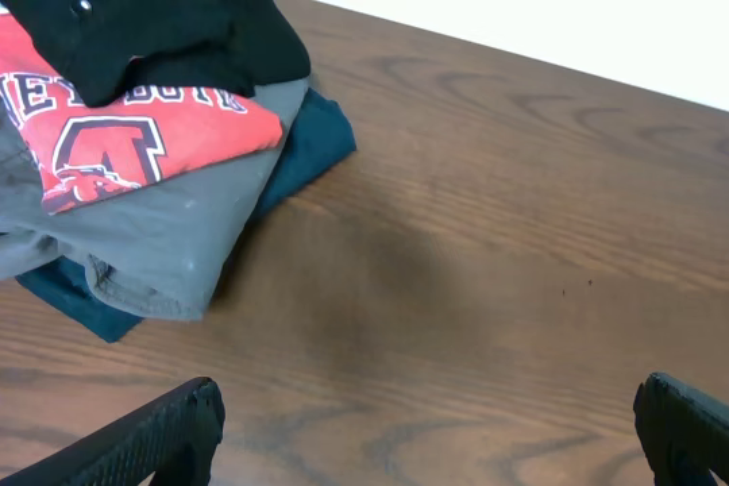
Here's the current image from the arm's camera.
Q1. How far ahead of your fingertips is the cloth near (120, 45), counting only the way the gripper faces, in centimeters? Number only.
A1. 24.7

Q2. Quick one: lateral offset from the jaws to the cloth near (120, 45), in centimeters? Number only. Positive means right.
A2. -20.7

